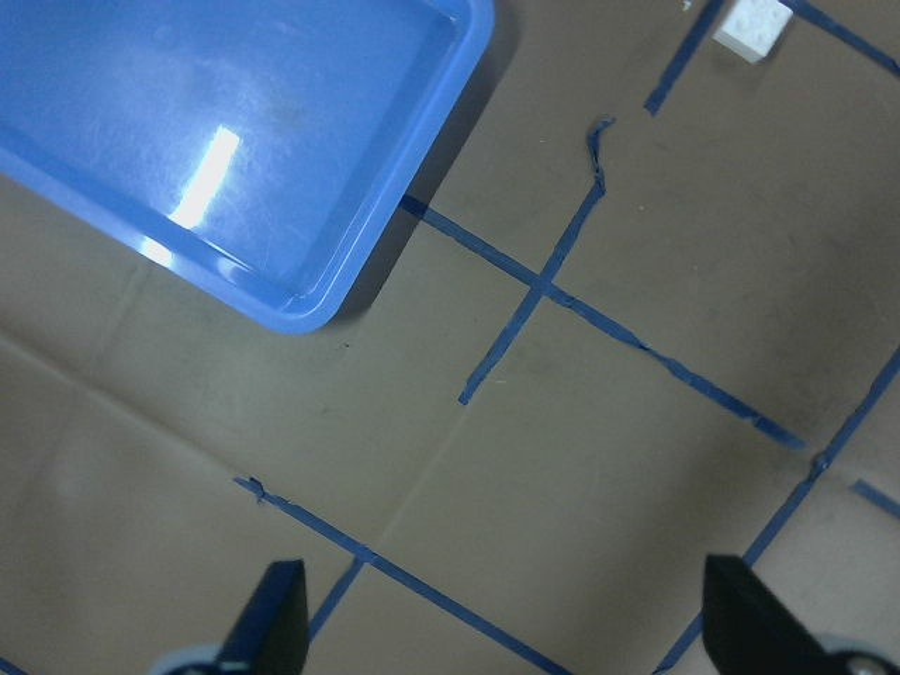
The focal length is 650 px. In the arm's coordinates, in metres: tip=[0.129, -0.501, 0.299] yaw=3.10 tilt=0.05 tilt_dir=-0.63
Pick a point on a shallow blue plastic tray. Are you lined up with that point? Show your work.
Shallow blue plastic tray: pixel (245, 139)
Where the gripper would land: (489, 381)
Gap right in the picture ≈ -0.166 m
Gap up in the picture ≈ 0.173 m
Picture right, in the arm's axes = (cos(yaw), sin(yaw)) = (cos(3.10), sin(3.10)) = (-0.999, 0.042)
Picture up, in the arm's axes = (-sin(yaw), cos(yaw)) = (-0.042, -0.999)
Move = gap right × picture right + gap up × picture up = -0.166 × (-0.999, 0.042) + 0.173 × (-0.042, -0.999) = (0.159, -0.180) m
Target = tip + move = (0.129, -0.501) + (0.159, -0.180) = (0.288, -0.681) m
Length of the move = √(0.159² + (-0.180)²) = 0.240 m
Lined up (within 0.02 m)? 0.240 ≥ 0.02, so no
